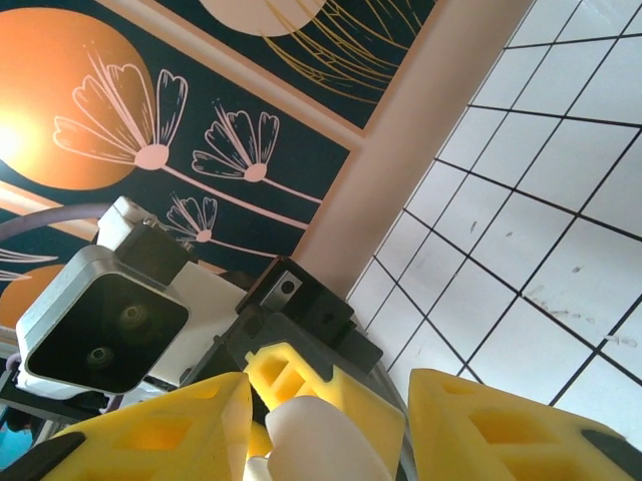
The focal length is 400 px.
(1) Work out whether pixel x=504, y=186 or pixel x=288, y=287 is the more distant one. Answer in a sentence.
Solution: Pixel x=504, y=186 is further away.
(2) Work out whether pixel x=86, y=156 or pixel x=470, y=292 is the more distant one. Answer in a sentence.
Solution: Pixel x=86, y=156 is further away.
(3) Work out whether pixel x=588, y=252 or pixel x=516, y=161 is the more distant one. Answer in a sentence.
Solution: Pixel x=516, y=161 is further away.
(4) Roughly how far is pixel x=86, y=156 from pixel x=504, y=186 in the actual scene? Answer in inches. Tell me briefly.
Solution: About 24.7 inches.
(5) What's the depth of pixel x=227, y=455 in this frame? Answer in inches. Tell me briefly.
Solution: About 2.9 inches from the camera.
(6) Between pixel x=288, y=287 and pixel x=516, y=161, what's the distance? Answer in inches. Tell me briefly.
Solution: Roughly 17.5 inches in a straight line.
